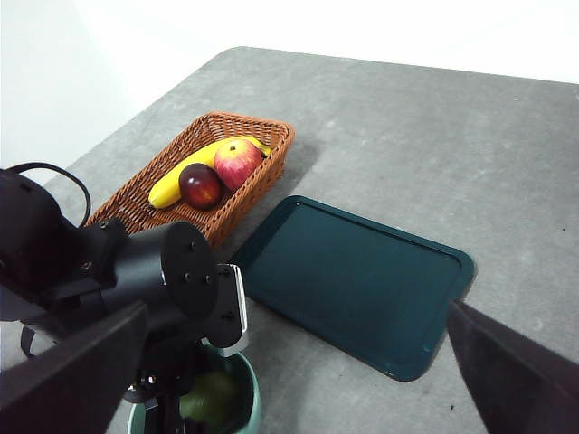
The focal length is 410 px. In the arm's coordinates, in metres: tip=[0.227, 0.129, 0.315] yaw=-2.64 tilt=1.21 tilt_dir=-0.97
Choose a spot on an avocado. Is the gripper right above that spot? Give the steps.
Avocado: pixel (213, 398)
Going straight down, the gripper lands: below the picture
Offset right in the picture ≈ -0.135 m
Offset up in the picture ≈ 0.083 m
Picture right, in the arm's axes = (cos(yaw), sin(yaw)) = (cos(-2.64), sin(-2.64)) = (-0.877, -0.481)
Picture up, in the arm's axes = (-sin(yaw), cos(yaw)) = (0.481, -0.877)
Move = offset right × picture right + offset up × picture up = -0.135 × (-0.877, -0.481) + 0.083 × (0.481, -0.877) = (0.158, -0.008) m
Target = tip + move = (0.227, 0.129) + (0.158, -0.008) = (0.385, 0.121) m
Length of the move = √(0.158² + (-0.008)²) = 0.158 m
Lined up (within 0.02 m)? 0.158 ≥ 0.02, so no
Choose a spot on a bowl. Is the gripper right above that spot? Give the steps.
Bowl: pixel (246, 398)
Going straight down, the gripper lands: below the picture
Offset right in the picture ≈ -0.113 m
Offset up in the picture ≈ 0.091 m
Picture right, in the arm's axes = (cos(yaw), sin(yaw)) = (cos(-2.64), sin(-2.64)) = (-0.877, -0.481)
Picture up, in the arm's axes = (-sin(yaw), cos(yaw)) = (0.481, -0.877)
Move = offset right × picture right + offset up × picture up = -0.113 × (-0.877, -0.481) + 0.091 × (0.481, -0.877) = (0.143, -0.025) m
Target = tip + move = (0.227, 0.129) + (0.143, -0.025) = (0.370, 0.104) m
Length of the move = √(0.143² + (-0.025)²) = 0.145 m
Lined up (within 0.02 m)? 0.145 ≥ 0.02, so no
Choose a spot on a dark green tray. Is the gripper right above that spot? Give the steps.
Dark green tray: pixel (363, 279)
Going straight down, the gripper lands: below the picture
Offset right in the picture ≈ 0.005 m
Offset up in the picture ≈ 0.228 m
Picture right, in the arm's axes = (cos(yaw), sin(yaw)) = (cos(-2.64), sin(-2.64)) = (-0.877, -0.481)
Picture up, in the arm's axes = (-sin(yaw), cos(yaw)) = (0.481, -0.877)
Move = offset right × picture right + offset up × picture up = 0.005 × (-0.877, -0.481) + 0.228 × (0.481, -0.877) = (0.105, -0.202) m
Target = tip + move = (0.227, 0.129) + (0.105, -0.202) = (0.332, -0.073) m
Length of the move = √(0.105² + (-0.202)²) = 0.228 m
Lined up (within 0.02 m)? 0.228 ≥ 0.02, so no
